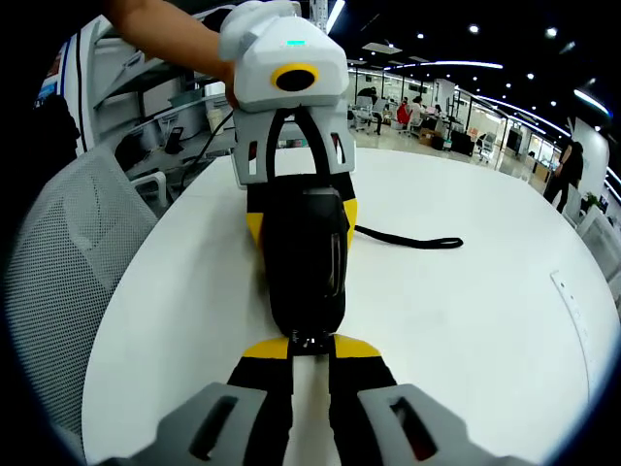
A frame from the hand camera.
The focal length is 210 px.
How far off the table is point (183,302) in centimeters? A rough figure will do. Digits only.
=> 0
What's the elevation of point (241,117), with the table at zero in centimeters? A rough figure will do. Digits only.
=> 12
